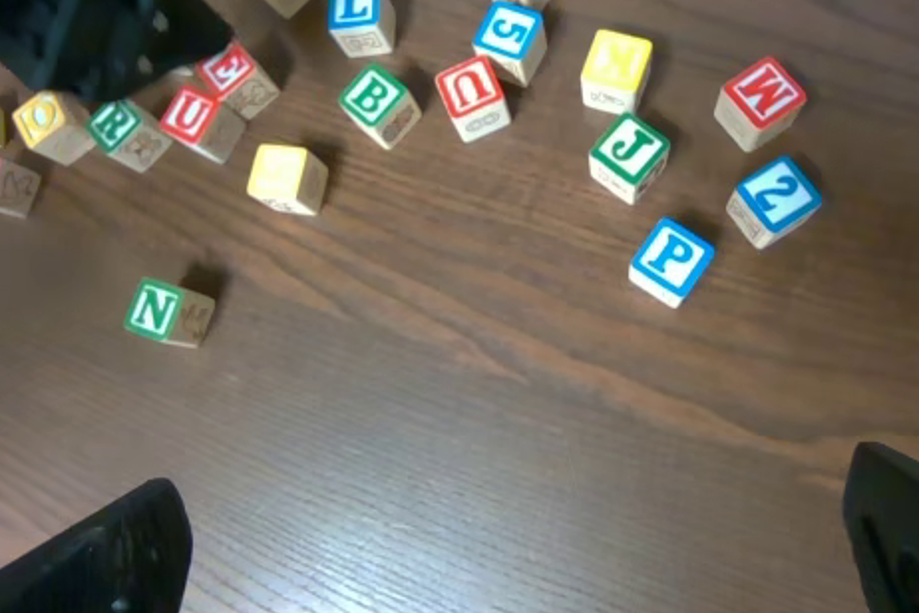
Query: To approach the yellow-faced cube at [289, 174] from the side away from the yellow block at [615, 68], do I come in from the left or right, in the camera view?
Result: left
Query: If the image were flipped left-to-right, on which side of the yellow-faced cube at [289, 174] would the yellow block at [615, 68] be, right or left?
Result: left
